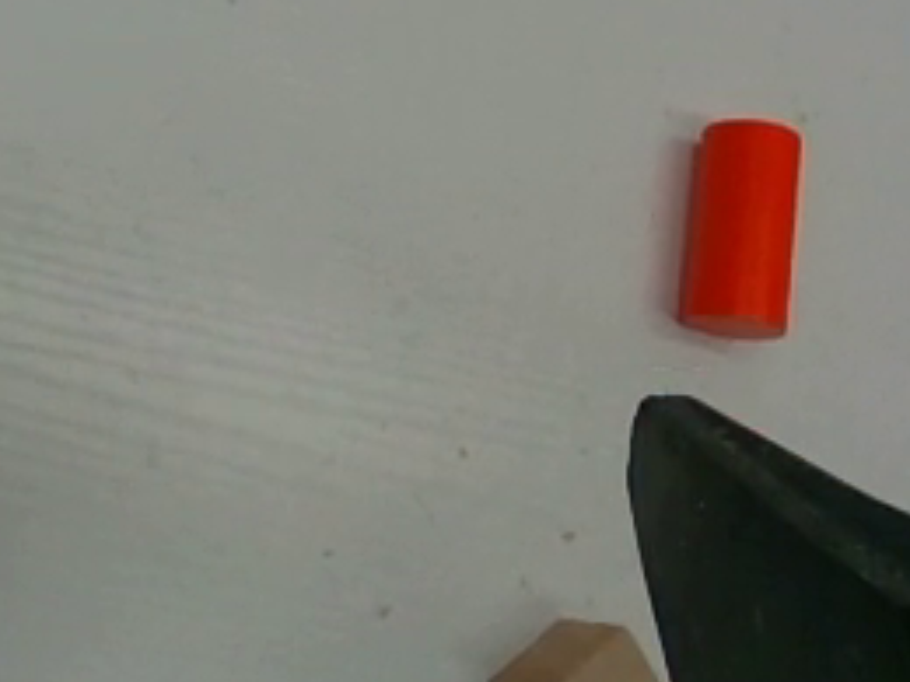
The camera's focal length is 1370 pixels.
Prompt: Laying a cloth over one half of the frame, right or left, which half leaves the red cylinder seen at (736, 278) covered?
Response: right

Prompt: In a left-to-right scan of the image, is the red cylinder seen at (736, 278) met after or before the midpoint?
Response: after

